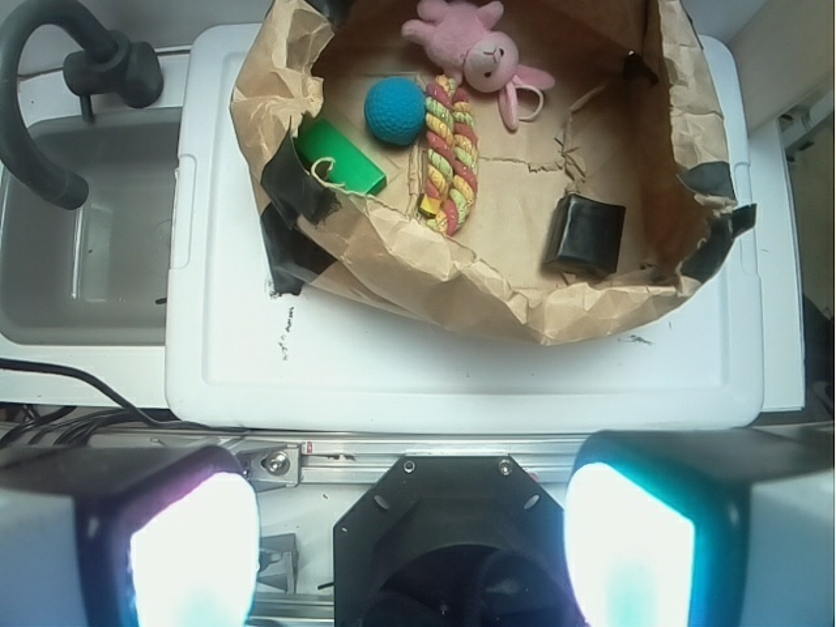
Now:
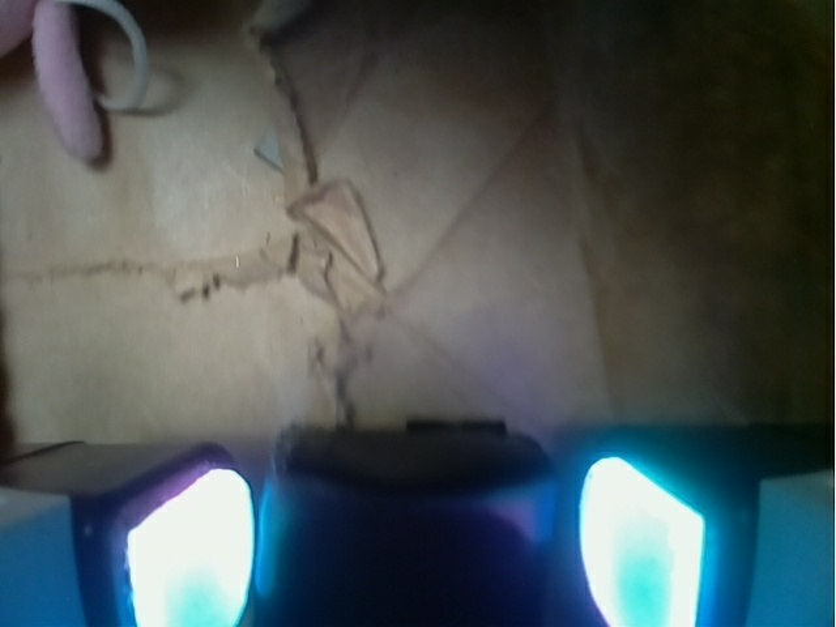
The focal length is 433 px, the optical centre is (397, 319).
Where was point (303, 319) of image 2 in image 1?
[561, 182]
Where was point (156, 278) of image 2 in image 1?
[524, 165]
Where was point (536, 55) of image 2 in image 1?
[632, 124]
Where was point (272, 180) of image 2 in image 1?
[558, 145]
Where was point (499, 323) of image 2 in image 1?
[614, 191]
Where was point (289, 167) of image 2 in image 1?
[563, 143]
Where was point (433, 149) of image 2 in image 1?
[601, 144]
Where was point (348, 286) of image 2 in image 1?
[575, 175]
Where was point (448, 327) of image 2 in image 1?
[600, 190]
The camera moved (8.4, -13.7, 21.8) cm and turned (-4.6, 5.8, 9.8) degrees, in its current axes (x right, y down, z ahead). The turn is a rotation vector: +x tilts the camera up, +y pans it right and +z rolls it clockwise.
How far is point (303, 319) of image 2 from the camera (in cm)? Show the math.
Match in image 1: (561, 182)
Lens distortion: small
Corrected for the turn = (561, 182) rotated by (4.6, -5.8, -9.8) degrees = (489, 125)
Shift in y = 125 - 319 = -194 px
Pixels from centre = 125 - 319 = -194 px
Depth = (focal length * move down - pixels from centre * move ahead) / shift = (433 * (-13.7) - (-194) * 21.8) / (-194) = (-5932.1 - (-4229.2)) / (-194) = -1702.9 / (-194) = 8.8 cm
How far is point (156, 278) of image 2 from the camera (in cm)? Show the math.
Match in image 1: (524, 165)
Lens distortion: small
Corrected for the turn = (524, 165) rotated by (4.6, -5.8, -9.8) degrees = (450, 112)
Shift in x = 450 - 156 = 294 px
Pixels from centre = 450 - 397 = 53 px
Depth = (focal length * move right - pixels from centre * move ahead) / shift = (433 * 8.4 - 53 * 21.8) / 294 = (3637.2 - 1155.4) / 294 = 2481.8 / 294 = 8.4 cm
